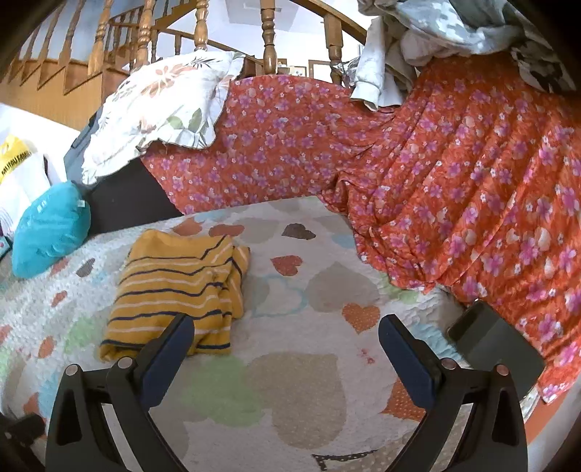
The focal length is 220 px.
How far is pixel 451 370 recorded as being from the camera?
0.05m

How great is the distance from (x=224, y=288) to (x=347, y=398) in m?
0.21

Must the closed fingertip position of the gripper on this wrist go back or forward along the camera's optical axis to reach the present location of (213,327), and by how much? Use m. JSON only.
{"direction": "forward", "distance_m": 0.109}

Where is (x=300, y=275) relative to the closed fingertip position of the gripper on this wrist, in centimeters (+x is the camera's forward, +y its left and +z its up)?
(25.6, -2.3, -0.7)

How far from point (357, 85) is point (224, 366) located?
65.7 centimetres

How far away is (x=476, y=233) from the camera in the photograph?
237mm

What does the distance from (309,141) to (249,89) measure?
221 millimetres

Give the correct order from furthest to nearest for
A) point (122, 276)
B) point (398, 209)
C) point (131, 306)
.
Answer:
point (398, 209)
point (122, 276)
point (131, 306)

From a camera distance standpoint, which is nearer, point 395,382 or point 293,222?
point 395,382

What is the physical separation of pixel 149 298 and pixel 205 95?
18.40 inches

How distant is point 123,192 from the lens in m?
0.55

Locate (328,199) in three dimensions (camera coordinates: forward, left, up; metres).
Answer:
(0.607, -0.118, 0.139)

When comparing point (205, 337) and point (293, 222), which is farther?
point (293, 222)

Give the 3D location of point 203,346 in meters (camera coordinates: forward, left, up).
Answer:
(0.241, 0.101, -0.118)

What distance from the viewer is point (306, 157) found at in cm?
58.6

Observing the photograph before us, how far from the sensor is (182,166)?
1.810 feet

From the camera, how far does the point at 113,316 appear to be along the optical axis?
0.22 m

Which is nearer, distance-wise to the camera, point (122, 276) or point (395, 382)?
point (395, 382)

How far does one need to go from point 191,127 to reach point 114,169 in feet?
0.82

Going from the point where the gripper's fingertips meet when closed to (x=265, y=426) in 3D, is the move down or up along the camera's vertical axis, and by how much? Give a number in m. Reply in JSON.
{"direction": "down", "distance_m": 0.139}

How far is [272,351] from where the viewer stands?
10.06 inches

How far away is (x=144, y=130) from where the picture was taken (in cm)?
42.5

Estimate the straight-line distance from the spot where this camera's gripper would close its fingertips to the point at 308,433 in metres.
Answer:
0.14

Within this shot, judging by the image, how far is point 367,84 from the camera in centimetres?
42.6

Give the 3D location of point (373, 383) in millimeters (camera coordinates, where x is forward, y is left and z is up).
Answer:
(201, -96, -148)

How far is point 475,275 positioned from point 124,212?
87.5 cm

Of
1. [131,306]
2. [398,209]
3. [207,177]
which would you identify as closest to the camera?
[131,306]
